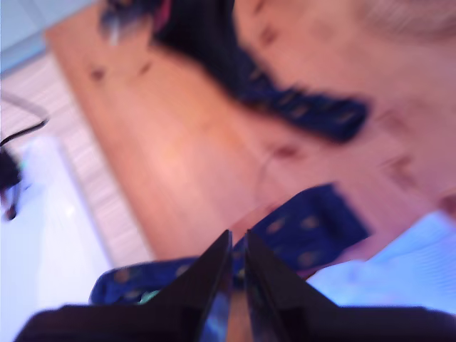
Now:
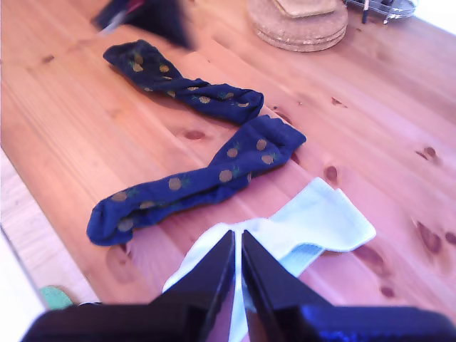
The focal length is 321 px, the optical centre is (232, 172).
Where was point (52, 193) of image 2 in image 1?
[150, 214]
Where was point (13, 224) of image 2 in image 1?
[118, 243]
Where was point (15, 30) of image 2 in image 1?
[114, 42]
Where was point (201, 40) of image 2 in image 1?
[294, 39]
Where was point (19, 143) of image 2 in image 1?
[122, 161]
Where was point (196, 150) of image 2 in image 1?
[287, 172]
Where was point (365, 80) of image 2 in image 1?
out of view
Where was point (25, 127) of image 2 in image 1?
[126, 145]
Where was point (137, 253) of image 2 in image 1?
hidden
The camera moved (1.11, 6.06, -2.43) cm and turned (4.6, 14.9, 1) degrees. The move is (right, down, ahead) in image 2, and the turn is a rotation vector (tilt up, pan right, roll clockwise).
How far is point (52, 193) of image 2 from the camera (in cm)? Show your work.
Match in image 1: (150, 214)
Lens distortion: small
Without the rotation = (150, 214) rotated by (-4.6, -14.9, -1) degrees = (51, 249)
Disparity in y = 249 - 193 = 56 px
Pixels from centre = 249 - 172 = 77 px
Depth = (focal length * move down - pixels from centre * move ahead) / disparity = (321 * 6.06 - 77 * (-2.43)) / 56 = (1945.26 - (-187.11)) / 56 = 2132.37 / 56 = 38.1 cm
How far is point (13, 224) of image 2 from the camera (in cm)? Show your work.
Match in image 1: (118, 243)
Lens distortion: small
Without the rotation = (118, 243) rotated by (-4.6, -14.9, -1) degrees = (9, 286)
Disparity in y = 286 - 224 = 62 px
Pixels from centre = 286 - 172 = 114 px
Depth = (focal length * move down - pixels from centre * move ahead) / disparity = (321 * 6.06 - 114 * (-2.43)) / 62 = (1945.26 - (-277.02)) / 62 = 2222.28 / 62 = 35.8 cm
